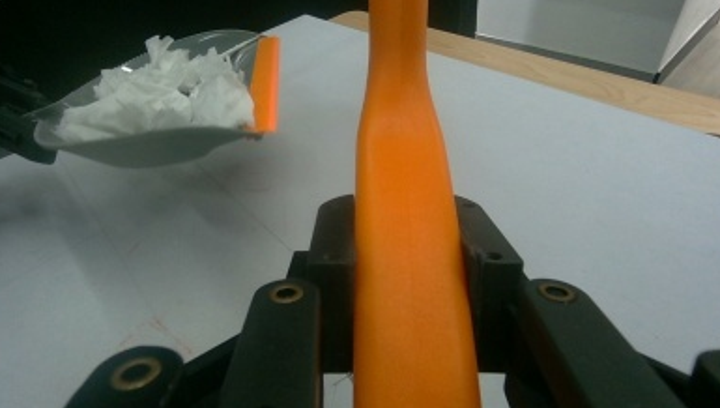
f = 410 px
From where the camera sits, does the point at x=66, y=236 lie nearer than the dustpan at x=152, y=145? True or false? false
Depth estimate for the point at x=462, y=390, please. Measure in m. Roughly 0.07 metres from the viewpoint.
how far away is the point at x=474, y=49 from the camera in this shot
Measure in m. 0.52 metres.
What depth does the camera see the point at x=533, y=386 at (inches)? Roughly 3 inches from the viewpoint.
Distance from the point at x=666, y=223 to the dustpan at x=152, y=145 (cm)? Roughly 32 centimetres in a straight line.
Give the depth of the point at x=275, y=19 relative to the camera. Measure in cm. I'd estimate 68 centimetres.
